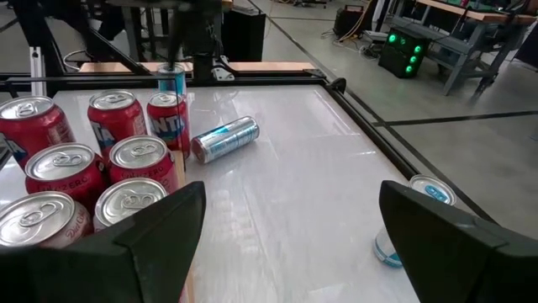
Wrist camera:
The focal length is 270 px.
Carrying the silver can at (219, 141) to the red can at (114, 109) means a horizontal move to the left in the frame.
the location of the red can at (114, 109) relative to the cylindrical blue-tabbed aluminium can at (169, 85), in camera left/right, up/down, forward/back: 3 mm left, 74 mm down and 181 mm back
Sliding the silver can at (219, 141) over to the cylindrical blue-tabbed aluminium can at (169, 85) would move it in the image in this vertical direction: up.
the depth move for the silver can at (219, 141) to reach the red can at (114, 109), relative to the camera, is closer
